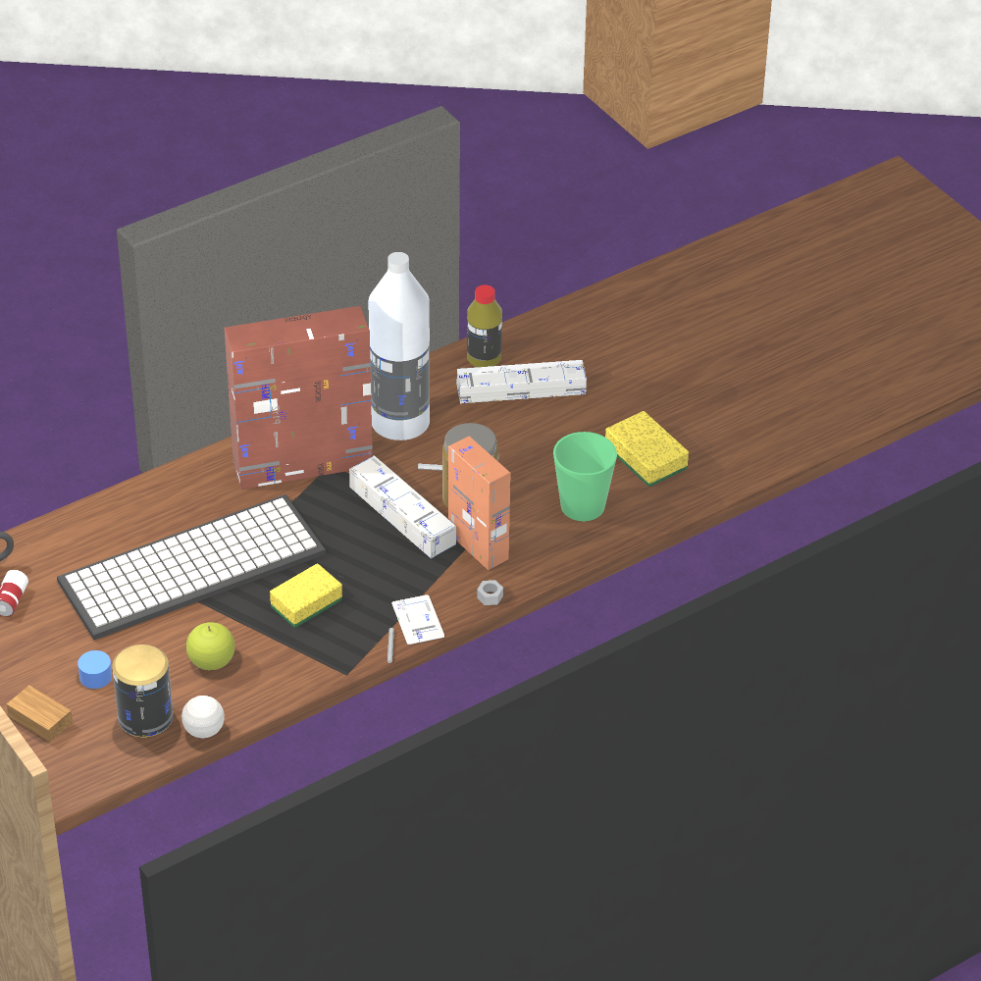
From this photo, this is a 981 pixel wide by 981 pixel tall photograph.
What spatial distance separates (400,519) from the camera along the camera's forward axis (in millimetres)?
4239

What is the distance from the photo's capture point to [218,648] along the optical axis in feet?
13.184

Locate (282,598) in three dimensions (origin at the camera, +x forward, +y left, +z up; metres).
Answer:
(4.112, 0.290, -0.151)

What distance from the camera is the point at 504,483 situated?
410.8 centimetres

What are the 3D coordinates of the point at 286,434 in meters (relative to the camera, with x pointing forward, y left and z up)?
(4.270, 0.294, 0.081)

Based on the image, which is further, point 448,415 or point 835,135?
point 835,135

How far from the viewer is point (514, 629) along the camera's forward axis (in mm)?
5418

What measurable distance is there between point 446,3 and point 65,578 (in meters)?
2.667

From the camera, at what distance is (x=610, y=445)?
424.9cm

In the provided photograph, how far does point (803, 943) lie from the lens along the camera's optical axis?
451.9 cm

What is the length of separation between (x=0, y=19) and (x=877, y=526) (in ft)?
10.892

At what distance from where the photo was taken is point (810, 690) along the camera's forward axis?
4.088m

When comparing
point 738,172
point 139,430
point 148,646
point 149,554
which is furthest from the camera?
point 738,172

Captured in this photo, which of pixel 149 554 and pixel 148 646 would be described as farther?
pixel 149 554

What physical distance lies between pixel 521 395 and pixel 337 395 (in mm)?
346

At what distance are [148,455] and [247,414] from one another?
4.740 feet

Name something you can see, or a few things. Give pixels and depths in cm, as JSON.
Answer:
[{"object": "box", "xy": [299, 395], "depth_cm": 422.6}, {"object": "can", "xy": [142, 690], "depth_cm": 389.9}]

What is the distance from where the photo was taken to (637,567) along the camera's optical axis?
18.172 feet
